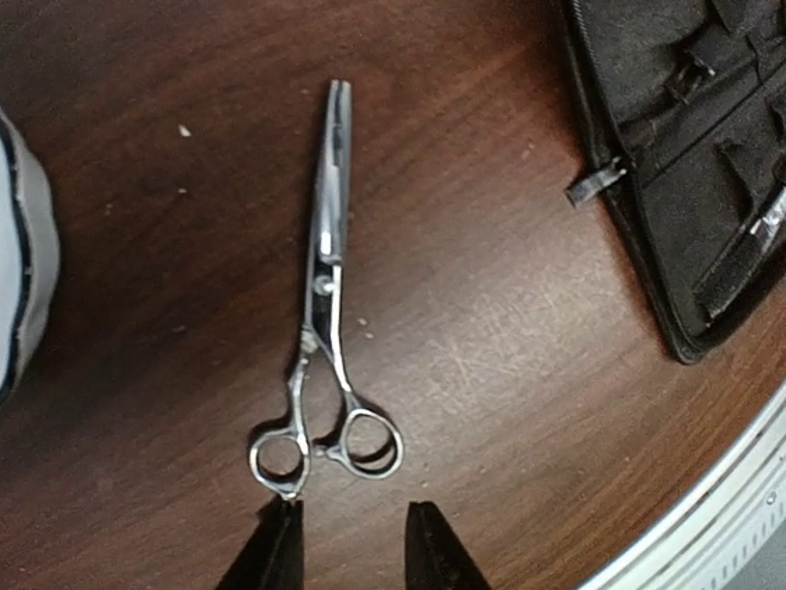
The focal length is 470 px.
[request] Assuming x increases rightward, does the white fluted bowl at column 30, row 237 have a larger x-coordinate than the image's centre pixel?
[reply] no
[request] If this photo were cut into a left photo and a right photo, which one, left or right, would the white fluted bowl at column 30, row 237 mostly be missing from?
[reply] right
